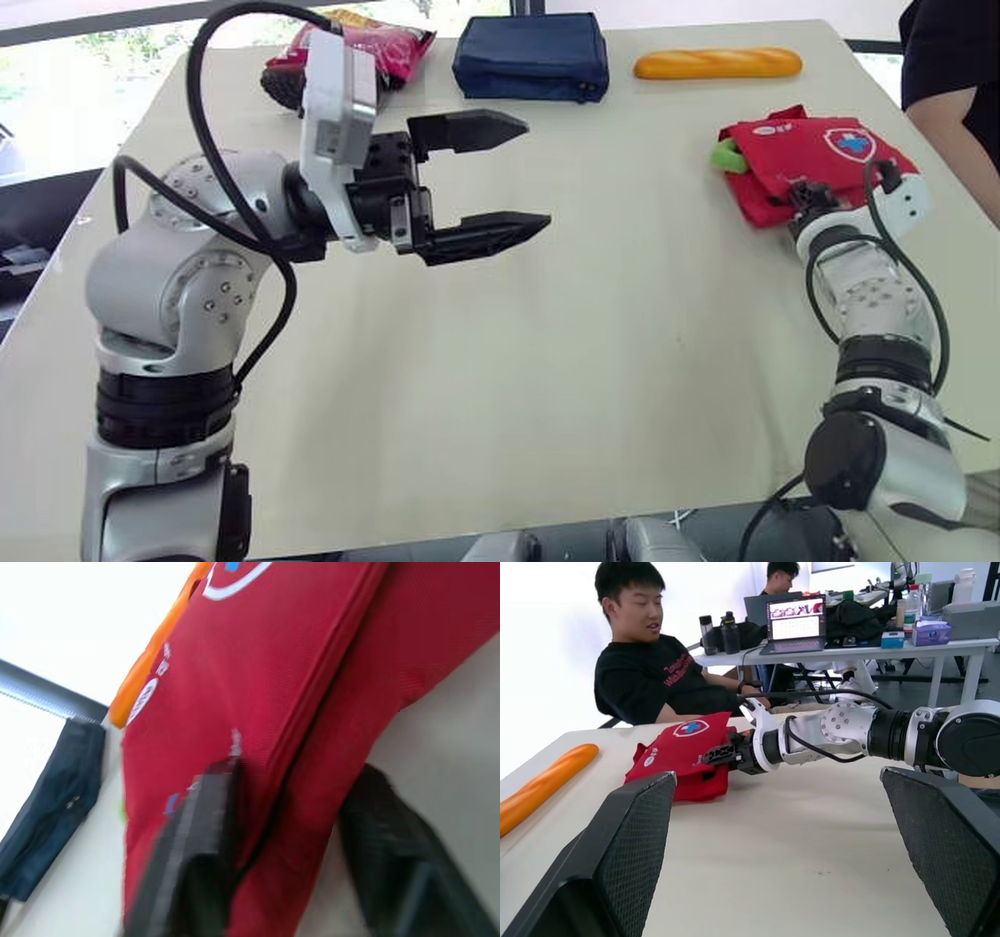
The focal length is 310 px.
Prompt: How much farther away does the spot at pixel <802, 746> sit than the spot at pixel <637, 799>? Report lengths in millimeters. A rough figure will do. Spell it out.
Response: three hundred one millimetres

Prompt: distance camera the pouch seen at <684, 757>
Report lengths in millimeters. A rough figure will do. Spell it out.
Response: four hundred sixty-nine millimetres

Prompt: depth of the spot at pixel <631, 758>
Report lengths in millimeters. A rough figure will do. Spell it out.
Response: six hundred twenty-four millimetres

Prompt: How far off is the spot at pixel <921, 616> from whoever took this picture? Report lengths in millimeters. A rough figure will do. Spell it out.
Response: one thousand two hundred ninety-one millimetres

Prompt: What's the range from the camera to the spot at pixel <972, 587>? Report lengths in millimeters. A rough figure will do. Spell it out.
Response: one thousand two hundred fifty-one millimetres

Prompt: Is it more than 500 millimetres from the camera to the spot at pixel <849, 646>? Write 1 for yes and 0 for no.
Response: 1

Prompt: For this image, is the spot at pixel <970, 611> less than 440 millimetres away from the camera? Write 1 for yes and 0 for no.
Response: 0

